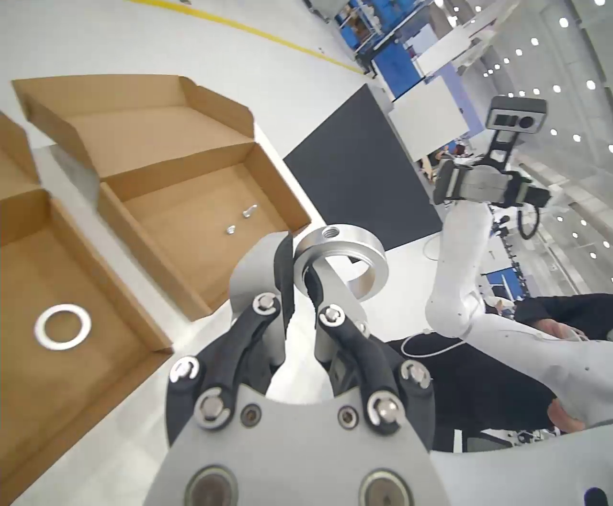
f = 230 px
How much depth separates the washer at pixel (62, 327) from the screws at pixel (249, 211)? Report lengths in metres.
0.232

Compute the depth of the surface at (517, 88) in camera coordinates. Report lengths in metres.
5.061

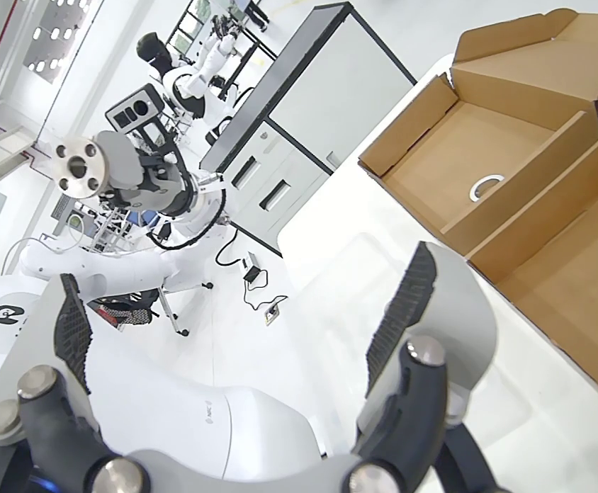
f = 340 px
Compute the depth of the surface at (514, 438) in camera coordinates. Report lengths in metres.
0.356

